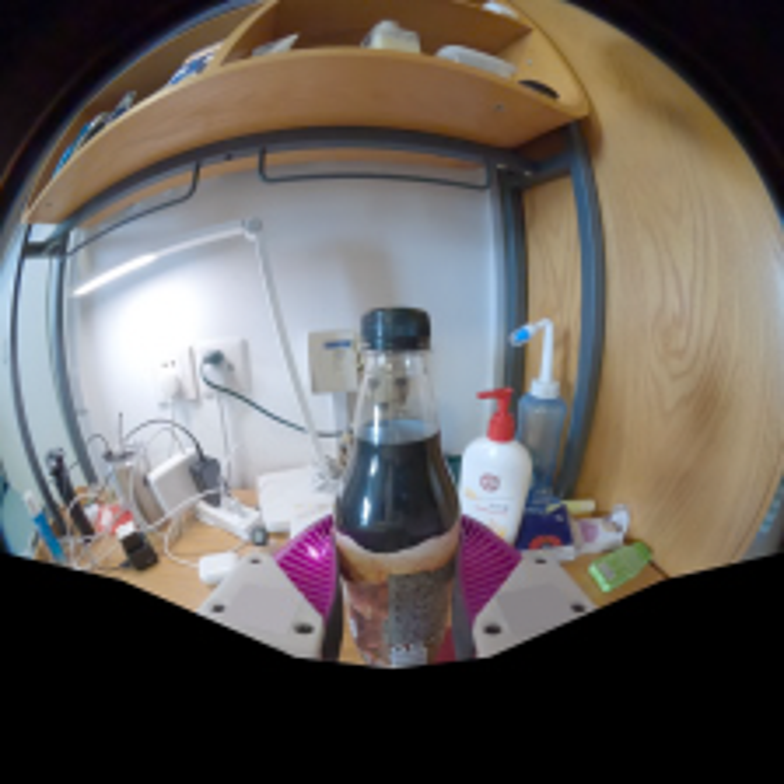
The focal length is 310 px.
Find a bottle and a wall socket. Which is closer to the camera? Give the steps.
Bottle: at (397, 505), depth ≈ 9.2 cm
Wall socket: at (236, 372), depth ≈ 42.2 cm
Comparison: 9.2 < 42.2
Answer: bottle
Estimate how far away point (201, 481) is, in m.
0.350
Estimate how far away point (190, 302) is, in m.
0.377
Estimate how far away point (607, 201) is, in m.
0.250
